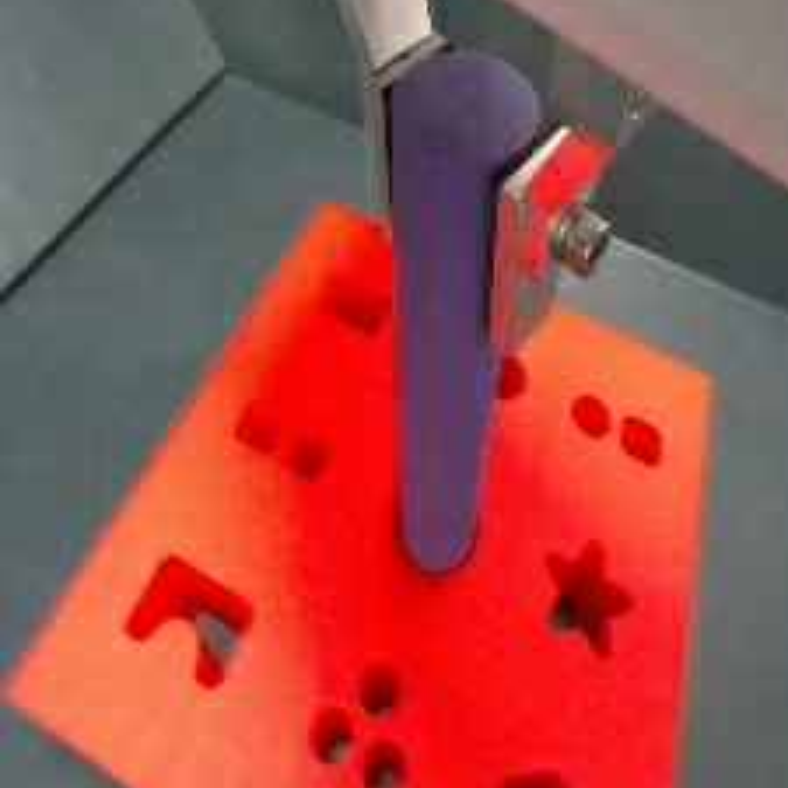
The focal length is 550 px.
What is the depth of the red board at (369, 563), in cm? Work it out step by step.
Actual size ≈ 23.0 cm
Edges: (151, 465), (681, 704)
Size in the image = √((681 - 151)² + (704 - 465)²) = 581 px
Depth = focal length × actual size / size in the image = 550 × 23.0 / 581 = 21.8 cm
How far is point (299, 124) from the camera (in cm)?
43.8
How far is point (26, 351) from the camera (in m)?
0.318
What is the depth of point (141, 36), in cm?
41.2
